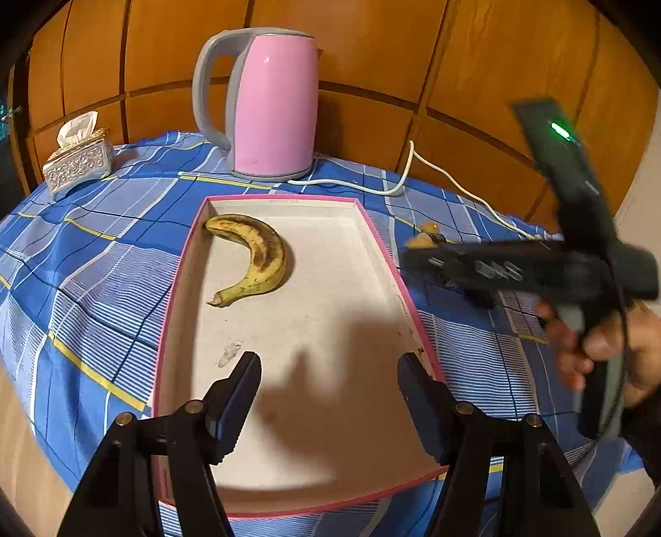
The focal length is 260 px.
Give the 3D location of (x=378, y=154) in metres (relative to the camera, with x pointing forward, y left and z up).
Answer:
(0.509, -0.102, 0.247)

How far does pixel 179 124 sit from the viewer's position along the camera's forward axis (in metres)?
0.49

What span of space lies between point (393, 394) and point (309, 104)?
0.37 m

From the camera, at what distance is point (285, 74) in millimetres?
265

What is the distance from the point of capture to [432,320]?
230 millimetres

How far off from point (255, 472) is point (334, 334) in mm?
121

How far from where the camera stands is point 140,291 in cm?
19.1

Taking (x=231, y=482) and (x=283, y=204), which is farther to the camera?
(x=283, y=204)

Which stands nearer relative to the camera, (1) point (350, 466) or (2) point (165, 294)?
(1) point (350, 466)

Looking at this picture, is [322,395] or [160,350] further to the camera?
[322,395]

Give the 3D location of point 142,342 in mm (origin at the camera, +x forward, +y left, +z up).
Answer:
(157, 150, -56)

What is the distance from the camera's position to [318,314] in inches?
8.32

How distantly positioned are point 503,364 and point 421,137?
46.1 cm

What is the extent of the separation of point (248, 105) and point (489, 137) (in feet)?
1.60

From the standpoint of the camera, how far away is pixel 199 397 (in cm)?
14.1

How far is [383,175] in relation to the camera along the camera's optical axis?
479mm

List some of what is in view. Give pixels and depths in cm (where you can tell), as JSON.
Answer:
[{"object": "white cord", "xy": [405, 176]}, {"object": "tissue box", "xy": [78, 162]}, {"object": "spotted yellow banana", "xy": [253, 258], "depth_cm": 21.9}, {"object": "blue checked cloth", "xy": [101, 256]}, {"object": "pink-rimmed white tray", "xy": [372, 231], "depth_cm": 27.1}, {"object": "pink kettle", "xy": [272, 106], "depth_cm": 28.9}]

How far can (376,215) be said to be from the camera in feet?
1.12
